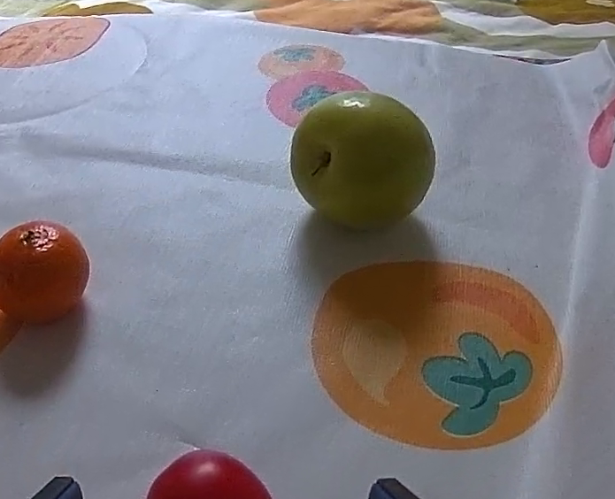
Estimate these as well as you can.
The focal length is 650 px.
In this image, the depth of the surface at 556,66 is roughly 37.7 cm.
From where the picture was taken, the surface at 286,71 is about 36.0 cm away.
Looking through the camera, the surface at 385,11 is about 85.6 cm away.
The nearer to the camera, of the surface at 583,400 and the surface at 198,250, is the surface at 583,400.
